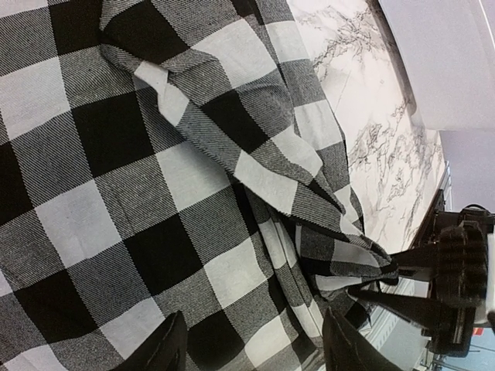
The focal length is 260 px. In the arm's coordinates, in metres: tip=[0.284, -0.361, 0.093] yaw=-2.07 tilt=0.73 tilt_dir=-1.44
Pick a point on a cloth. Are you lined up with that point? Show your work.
Cloth: at (174, 181)
Where the gripper would land, going straight down: (183, 273)
Error right in the image ≈ -0.003 m
Error up in the image ≈ 0.059 m
Image right, in the arm's axes = (cos(yaw), sin(yaw)) = (cos(-2.07), sin(-2.07)) = (-0.479, -0.878)
Image up, in the arm's axes = (-sin(yaw), cos(yaw)) = (0.878, -0.479)
Move = error right × image right + error up × image up = -0.003 × (-0.479, -0.878) + 0.059 × (0.878, -0.479) = (0.053, -0.026) m
Goal = tip + move = (0.284, -0.361) + (0.053, -0.026) = (0.337, -0.387) m
Length of the move = √(0.053² + (-0.026)²) = 0.059 m
Lined up (within 0.02 m)? 0.059 ≥ 0.02, so no
